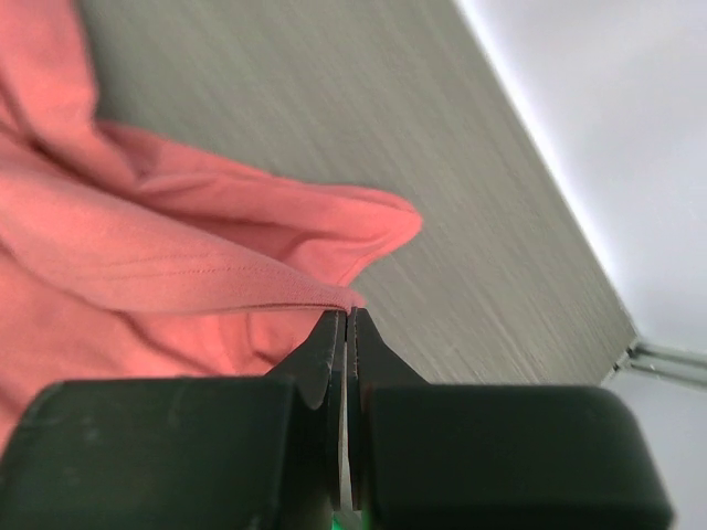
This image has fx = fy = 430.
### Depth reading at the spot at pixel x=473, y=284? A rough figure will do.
Depth: 41 centimeters.

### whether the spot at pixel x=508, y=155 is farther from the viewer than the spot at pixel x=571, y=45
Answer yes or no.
Yes.

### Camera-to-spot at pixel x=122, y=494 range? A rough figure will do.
Approximately 3 centimeters.

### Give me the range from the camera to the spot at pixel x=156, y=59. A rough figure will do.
The depth is 29 centimeters.

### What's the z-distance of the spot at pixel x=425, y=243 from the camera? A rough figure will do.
Depth: 39 centimeters.

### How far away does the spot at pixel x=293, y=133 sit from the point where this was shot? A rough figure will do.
I'd say 33 centimeters.

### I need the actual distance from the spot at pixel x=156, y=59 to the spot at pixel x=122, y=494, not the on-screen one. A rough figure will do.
Close to 33 centimeters.

